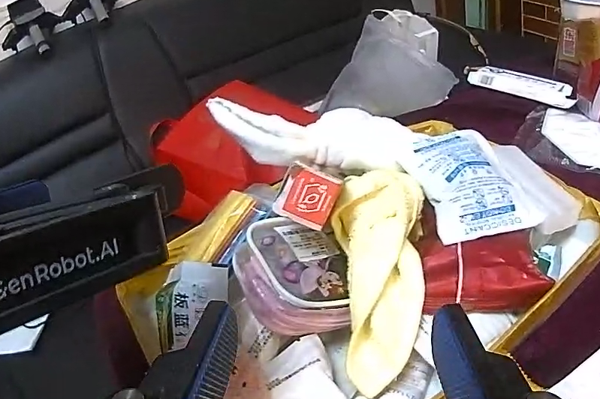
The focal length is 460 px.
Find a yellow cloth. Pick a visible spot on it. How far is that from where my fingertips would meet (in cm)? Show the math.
Where the fingertips would meet: at (335, 331), depth: about 12.9 cm
Yellow cloth: at (373, 219), depth: about 24.5 cm
Forward = object depth - fingertip depth = 24.5 - 12.9 = 11.6 cm
Right of the fingertips: about 2.1 cm
Down from the fingertips: about -2.8 cm
Straight-line distance = sqrt(forward^2 + right^2 + down^2) = sqrt(11.6^2 + 2.1^2 + (-2.8)^2) = 12.1 cm
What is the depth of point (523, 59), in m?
1.182
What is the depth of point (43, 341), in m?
0.699
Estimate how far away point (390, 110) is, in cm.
103.8
